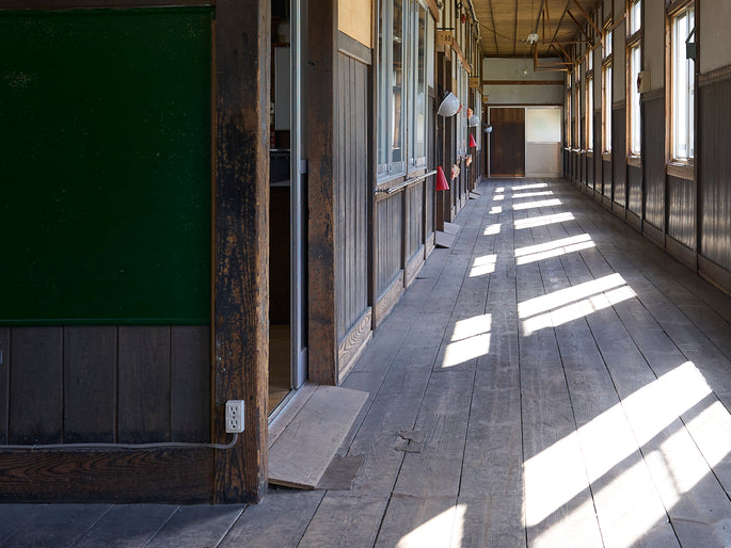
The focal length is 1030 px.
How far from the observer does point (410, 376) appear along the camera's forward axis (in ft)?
15.8

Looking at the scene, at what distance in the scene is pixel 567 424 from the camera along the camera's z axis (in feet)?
12.9

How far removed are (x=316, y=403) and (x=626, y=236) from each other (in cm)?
798

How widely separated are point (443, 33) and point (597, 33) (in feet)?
24.5

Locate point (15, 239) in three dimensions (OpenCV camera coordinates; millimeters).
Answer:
(-1041, -104, 3056)

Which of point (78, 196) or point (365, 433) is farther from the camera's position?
point (365, 433)

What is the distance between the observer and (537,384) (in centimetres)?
459

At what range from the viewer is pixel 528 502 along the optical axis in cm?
311

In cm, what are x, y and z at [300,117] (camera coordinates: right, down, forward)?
(-28, -67, 440)

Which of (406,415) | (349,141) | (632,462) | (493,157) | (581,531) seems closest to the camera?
(581,531)

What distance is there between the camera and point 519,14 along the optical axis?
62.1ft

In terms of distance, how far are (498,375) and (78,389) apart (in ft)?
7.36

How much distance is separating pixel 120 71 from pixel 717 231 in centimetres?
567

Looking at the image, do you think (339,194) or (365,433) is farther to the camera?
(339,194)

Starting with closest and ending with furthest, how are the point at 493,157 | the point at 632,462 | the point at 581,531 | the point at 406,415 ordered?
the point at 581,531 → the point at 632,462 → the point at 406,415 → the point at 493,157

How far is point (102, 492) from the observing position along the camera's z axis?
10.1 ft

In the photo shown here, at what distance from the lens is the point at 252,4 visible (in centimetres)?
297

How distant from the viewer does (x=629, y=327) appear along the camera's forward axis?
232 inches

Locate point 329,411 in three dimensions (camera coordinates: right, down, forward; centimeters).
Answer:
(-14, 54, 407)

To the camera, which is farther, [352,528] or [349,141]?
[349,141]

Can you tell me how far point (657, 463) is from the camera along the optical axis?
347cm

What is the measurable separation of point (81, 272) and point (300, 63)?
1.68 metres

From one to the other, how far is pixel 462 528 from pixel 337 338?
1.83 meters
